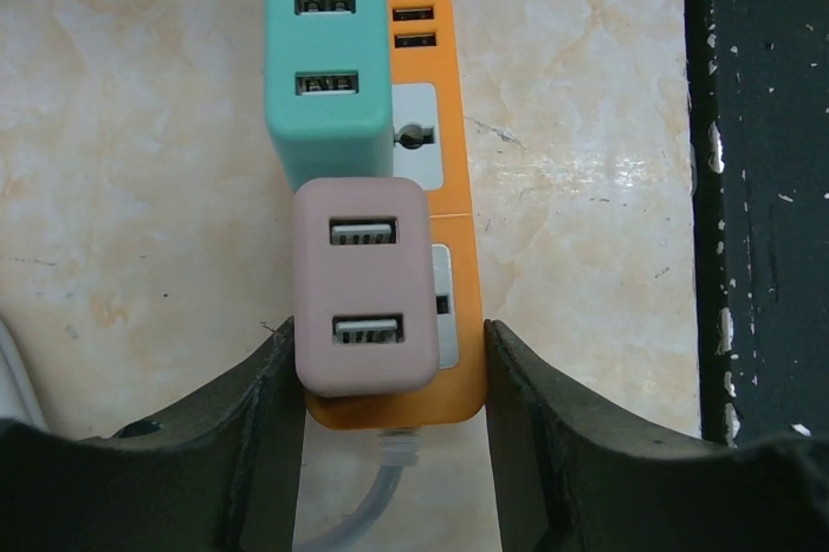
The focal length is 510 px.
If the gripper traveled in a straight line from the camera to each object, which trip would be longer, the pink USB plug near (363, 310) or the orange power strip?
the orange power strip
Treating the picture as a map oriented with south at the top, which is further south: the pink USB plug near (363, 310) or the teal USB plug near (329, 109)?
the teal USB plug
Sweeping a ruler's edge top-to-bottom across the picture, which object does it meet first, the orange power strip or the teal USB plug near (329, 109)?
the teal USB plug
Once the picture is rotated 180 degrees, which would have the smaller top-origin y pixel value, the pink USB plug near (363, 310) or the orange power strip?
the orange power strip
